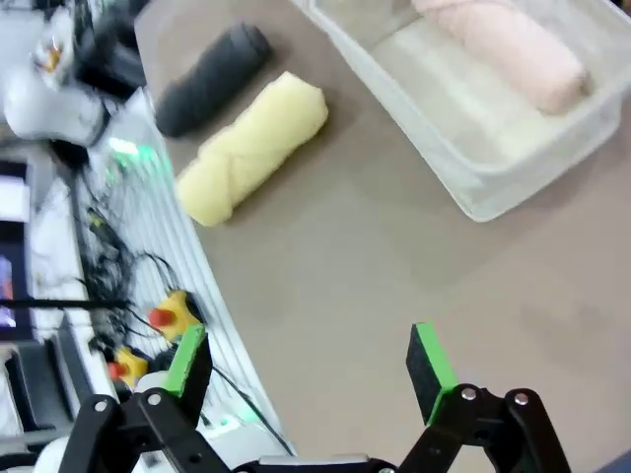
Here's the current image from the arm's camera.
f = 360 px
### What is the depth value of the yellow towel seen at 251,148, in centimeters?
Roughly 39.8 centimetres from the viewpoint.

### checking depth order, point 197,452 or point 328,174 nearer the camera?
The nearer one is point 197,452.

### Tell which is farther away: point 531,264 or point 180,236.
Farther: point 180,236

